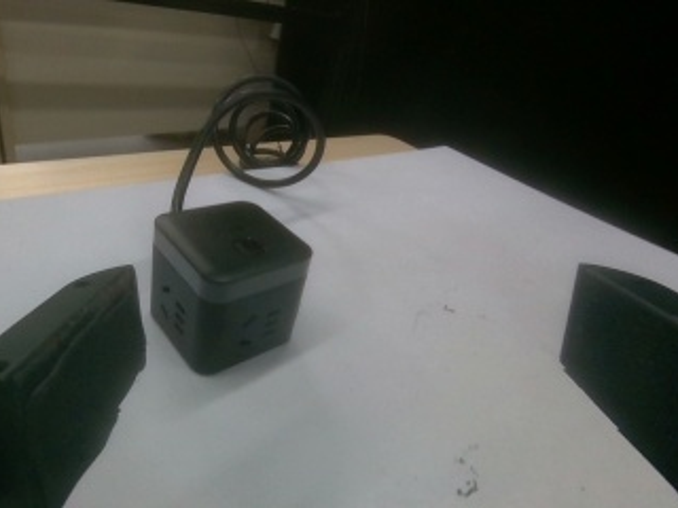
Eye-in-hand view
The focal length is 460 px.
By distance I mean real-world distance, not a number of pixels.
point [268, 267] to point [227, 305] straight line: 2.4 cm
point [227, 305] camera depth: 19.3 cm
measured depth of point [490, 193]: 52.6 cm
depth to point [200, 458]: 17.8 cm
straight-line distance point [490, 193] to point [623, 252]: 14.2 cm
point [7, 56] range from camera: 112.9 cm
